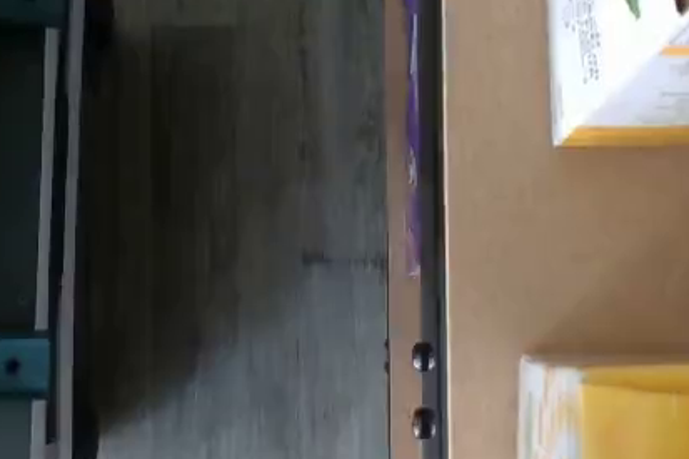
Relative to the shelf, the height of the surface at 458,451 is 0.0 cm.
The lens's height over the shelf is 26.6 cm.
